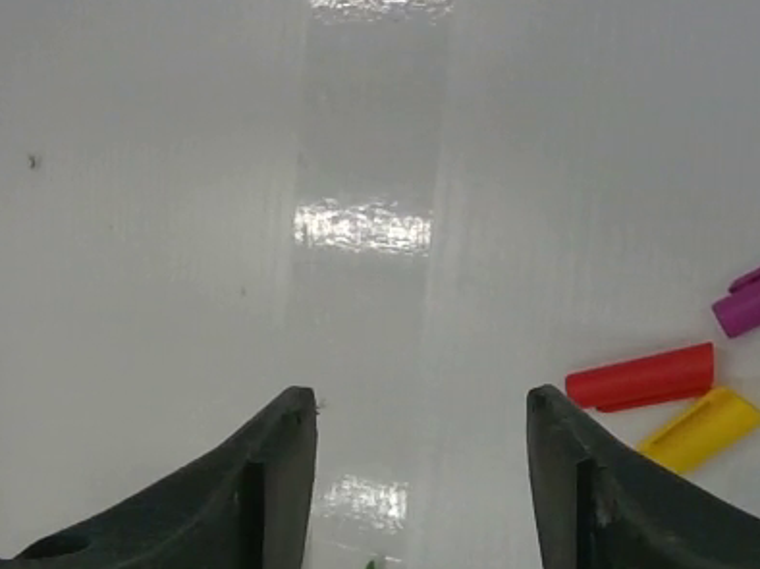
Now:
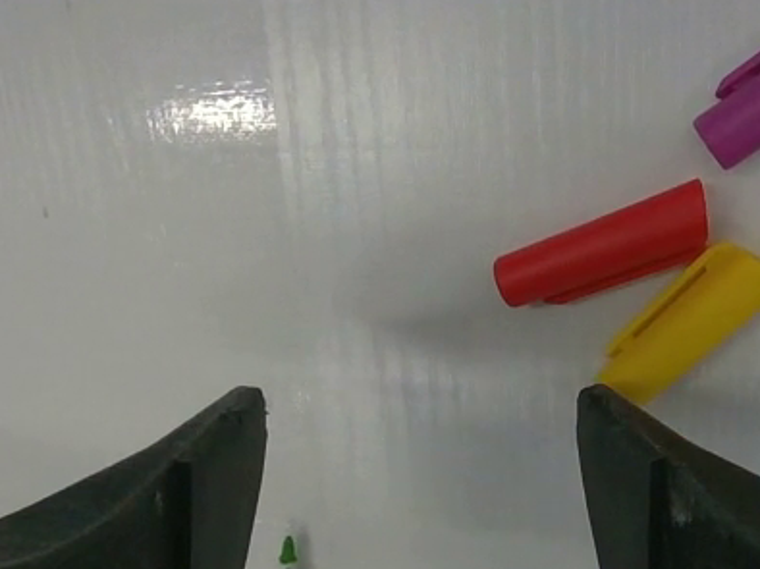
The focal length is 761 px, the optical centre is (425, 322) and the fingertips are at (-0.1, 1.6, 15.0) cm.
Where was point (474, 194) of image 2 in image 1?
[559, 329]
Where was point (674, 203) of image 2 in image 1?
[692, 355]
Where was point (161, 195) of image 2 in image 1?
[332, 294]
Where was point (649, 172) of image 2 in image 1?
[679, 333]
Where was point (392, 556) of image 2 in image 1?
out of view
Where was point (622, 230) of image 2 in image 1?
[655, 368]
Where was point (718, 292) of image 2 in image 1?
[716, 420]
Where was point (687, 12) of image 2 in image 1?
[715, 236]
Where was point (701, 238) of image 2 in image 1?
[708, 381]
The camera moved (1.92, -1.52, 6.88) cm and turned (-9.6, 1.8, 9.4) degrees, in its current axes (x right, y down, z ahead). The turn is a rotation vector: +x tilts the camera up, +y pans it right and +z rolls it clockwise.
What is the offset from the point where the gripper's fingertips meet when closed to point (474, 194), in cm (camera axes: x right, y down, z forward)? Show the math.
In image 1: (559, 329)
Lens distortion: small
With the camera's turn undone = (559, 329) rotated by (9.6, -1.8, -9.4) degrees = (525, 181)
Parallax in x = 525 - 474 = 51 px
Pixels from centre = 525 - 425 = 100 px
Depth = (focal length * move right - pixels from centre * move ahead) / parallax = (761 * 1.92 - 100 * 6.88) / 51 = (1461.12 - 688) / 51 = 773.12 / 51 = 15.2 cm
Right of the camera = (x - centre x) * depth / focal length = (474 - 425) * 15.2 / 761 = 1.0 cm
Down from the camera = (y - centre y) * depth / focal length = (194 - 322) * 15.2 / 761 = -2.6 cm
Offset = (right, down, depth) - fingertips = (1.0, -2.6, 15.2) - (-0.1, 1.6, 15.0) = (1.1, -4.2, 0.2) cm
Between the fingers? no
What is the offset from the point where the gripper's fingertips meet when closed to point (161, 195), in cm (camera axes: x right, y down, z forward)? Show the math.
In image 1: (332, 294)
Lens distortion: small
With the camera's turn undone = (332, 294) rotated by (9.6, -1.8, -9.4) degrees = (292, 183)
Parallax in x = 292 - 161 = 131 px
Pixels from centre = 292 - 425 = -133 px
Depth = (focal length * move right - pixels from centre * move ahead) / parallax = (761 * 1.92 - (-133) * 6.88) / 131 = (1461.12 - (-915.04)) / 131 = 2376.16 / 131 = 18.1 cm
Right of the camera = (x - centre x) * depth / focal length = (161 - 425) * 18.1 / 761 = -6.3 cm
Down from the camera = (y - centre y) * depth / focal length = (195 - 322) * 18.1 / 761 = -3.0 cm
Offset = (right, down, depth) - fingertips = (-6.3, -3.0, 18.1) - (-0.1, 1.6, 15.0) = (-6.2, -4.6, 3.1) cm
Between the fingers? no
